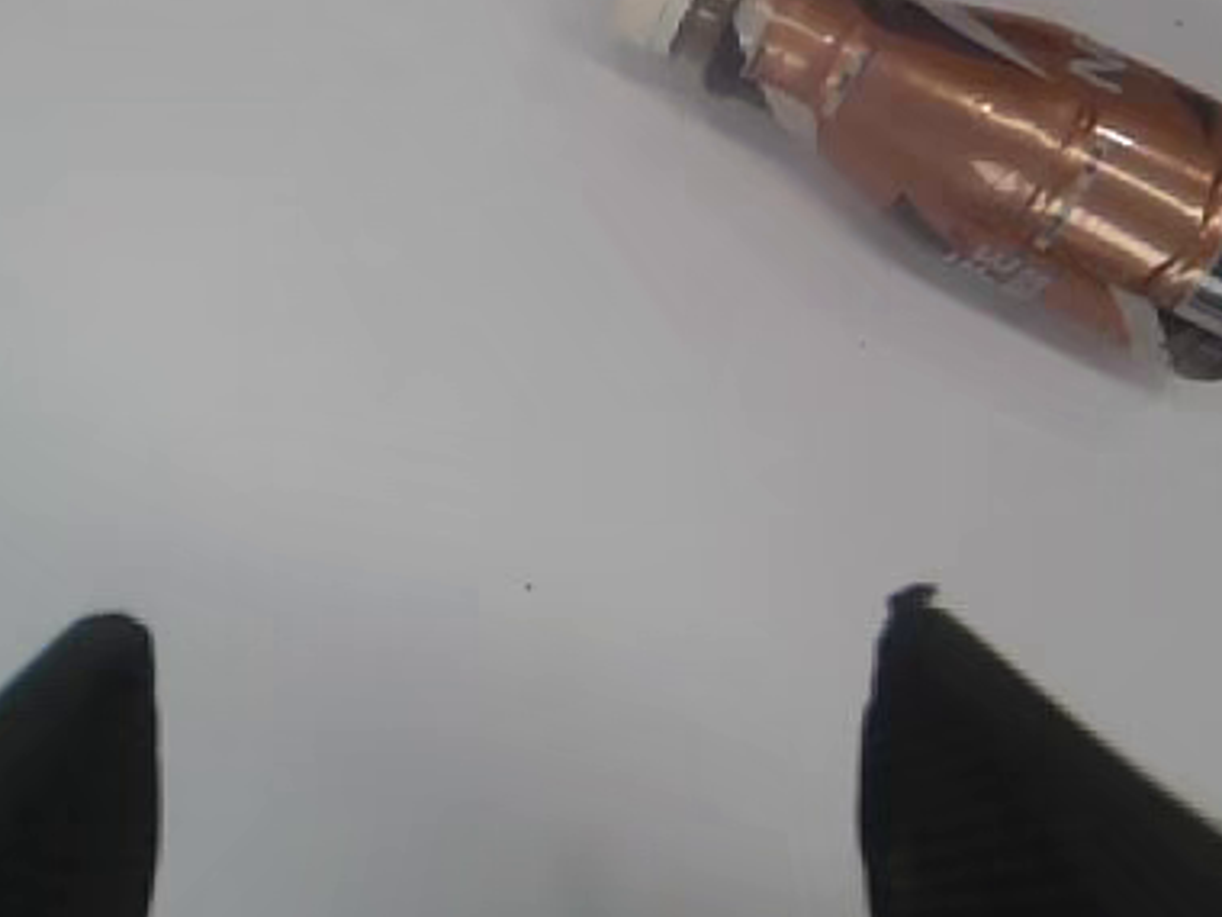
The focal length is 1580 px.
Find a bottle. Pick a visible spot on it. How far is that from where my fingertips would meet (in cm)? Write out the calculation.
Where the fingertips would meet: at (509, 723), depth ≈ 12.0 cm
Bottle: at (1062, 168), depth ≈ 33.7 cm
Ahead = object depth - fingertip depth = 33.7 - 12.0 = 21.7 cm
Right of the fingertips ≈ 12.1 cm
Down from the fingertips ≈ -6.1 cm
Total distance = √(ahead² + right² + down²) = √(21.7² + 12.1² + (-6.1)²) = 25.6 cm
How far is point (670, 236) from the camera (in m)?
0.386
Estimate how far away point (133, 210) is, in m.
0.383
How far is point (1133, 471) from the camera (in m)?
0.380
